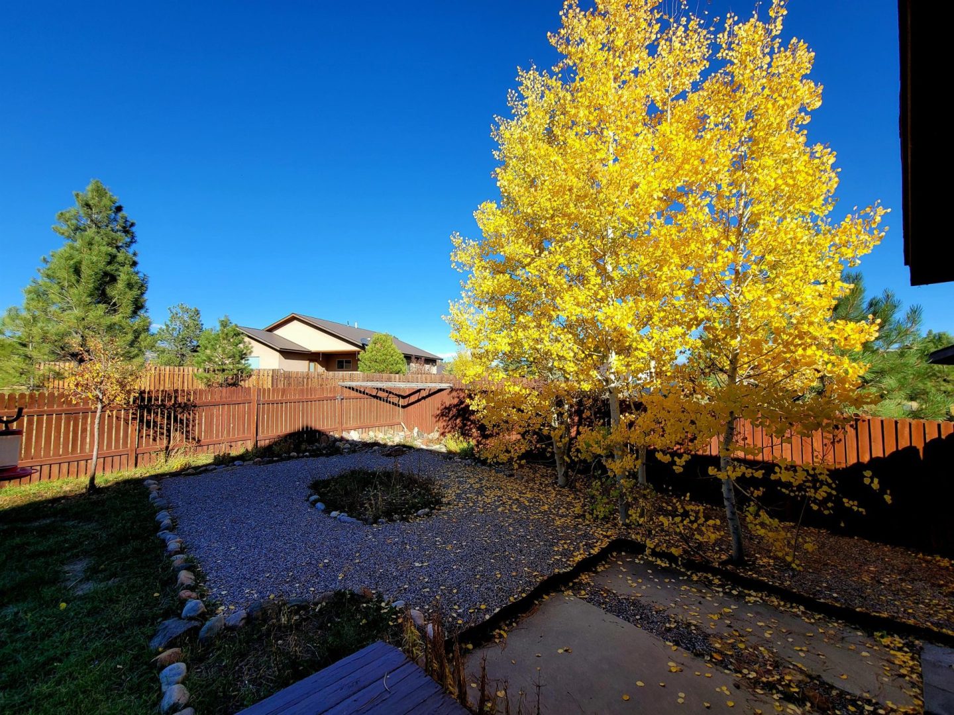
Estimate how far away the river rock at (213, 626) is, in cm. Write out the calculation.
Opposite edges: (198, 638), (224, 618)
Actual span ≈ 23.8 cm
Apparent span = √((224 − 198)² + (638 − 618)²) = 33 px
Focal length ≈ 360 px
Distance from the camera = focal length × actual span / apparent span = 360 × 23.8 / 33 = 259.6 cm
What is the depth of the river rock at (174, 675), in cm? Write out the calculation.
Opposite edges: (160, 682), (186, 668)
Actual span ≈ 18.0 cm
Apparent span = √((186 − 160)² + (682 − 668)²) = 30 px
Distance from the camera = focal length × actual span / apparent span = 360 × 18.0 / 30 = 216.0 cm
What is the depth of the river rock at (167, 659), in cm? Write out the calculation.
Opposite edges: (154, 663), (181, 651)
Actual span ≈ 19.0 cm
Apparent span = √((181 − 154)² + (663 − 651)²) = 30 px
Distance from the camera = focal length × actual span / apparent span = 360 × 19.0 / 30 = 228.0 cm
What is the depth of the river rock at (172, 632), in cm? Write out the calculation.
Opposite edges: (150, 648), (198, 620)
Actual span ≈ 38.9 cm
Apparent span = √((198 − 150)² + (648 − 620)²) = 56 px
Distance from the camera = focal length × actual span / apparent span = 360 × 38.9 / 56 = 250.1 cm
